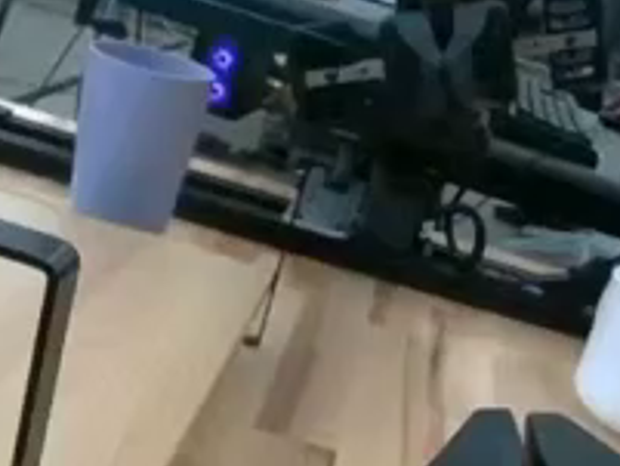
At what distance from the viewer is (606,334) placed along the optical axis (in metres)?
0.587

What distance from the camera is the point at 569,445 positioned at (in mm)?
92

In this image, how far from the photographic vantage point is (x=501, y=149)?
74.7 centimetres

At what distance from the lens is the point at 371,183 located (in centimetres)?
75.6

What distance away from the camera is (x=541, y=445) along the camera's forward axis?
0.304 feet

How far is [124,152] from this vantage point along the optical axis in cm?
61.9
